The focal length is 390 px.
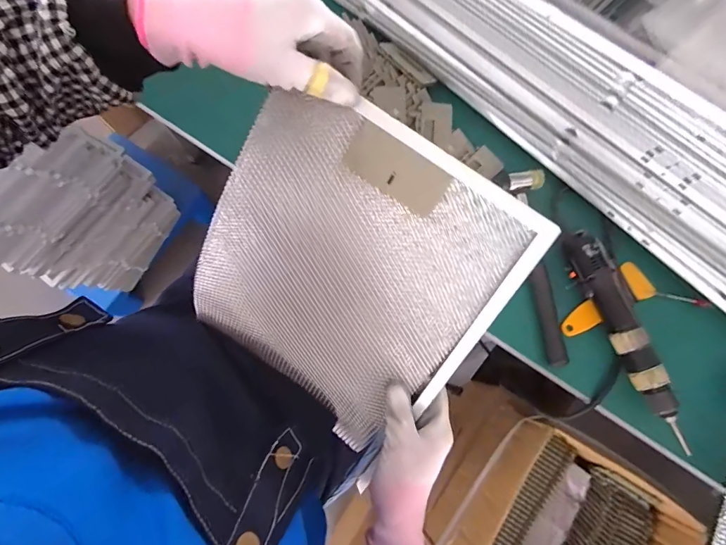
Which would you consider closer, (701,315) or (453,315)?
(453,315)

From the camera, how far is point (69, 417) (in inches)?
8.64

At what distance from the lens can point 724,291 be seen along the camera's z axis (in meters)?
0.455

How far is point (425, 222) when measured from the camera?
33.1 centimetres

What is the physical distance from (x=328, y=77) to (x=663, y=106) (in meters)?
0.426

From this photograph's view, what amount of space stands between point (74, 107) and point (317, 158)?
0.190 metres

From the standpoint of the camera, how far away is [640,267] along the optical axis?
19.96 inches

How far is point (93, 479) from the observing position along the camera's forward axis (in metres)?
0.208

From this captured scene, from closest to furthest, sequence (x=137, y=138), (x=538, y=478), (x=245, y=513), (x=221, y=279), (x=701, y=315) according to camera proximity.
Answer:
1. (x=245, y=513)
2. (x=221, y=279)
3. (x=701, y=315)
4. (x=538, y=478)
5. (x=137, y=138)

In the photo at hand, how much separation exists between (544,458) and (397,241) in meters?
0.484

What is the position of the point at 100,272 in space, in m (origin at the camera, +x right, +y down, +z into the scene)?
(-0.601, 0.001, 0.902)

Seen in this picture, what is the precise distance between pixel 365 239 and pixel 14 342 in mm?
251

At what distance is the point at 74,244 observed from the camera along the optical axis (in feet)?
2.697

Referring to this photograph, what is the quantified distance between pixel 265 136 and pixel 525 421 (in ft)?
1.816

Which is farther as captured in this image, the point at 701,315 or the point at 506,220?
the point at 701,315

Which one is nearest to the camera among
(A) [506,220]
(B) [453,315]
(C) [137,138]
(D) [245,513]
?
(D) [245,513]

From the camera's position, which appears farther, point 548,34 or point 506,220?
point 548,34

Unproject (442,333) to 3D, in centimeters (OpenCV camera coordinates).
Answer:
(7.1, 5.4, 35.2)

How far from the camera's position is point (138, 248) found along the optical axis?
978mm

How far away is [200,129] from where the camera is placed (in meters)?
0.556

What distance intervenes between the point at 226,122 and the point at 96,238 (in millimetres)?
508

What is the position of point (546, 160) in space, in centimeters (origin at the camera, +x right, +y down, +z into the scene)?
(23.5, -14.3, 50.4)

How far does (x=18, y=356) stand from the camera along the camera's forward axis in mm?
237
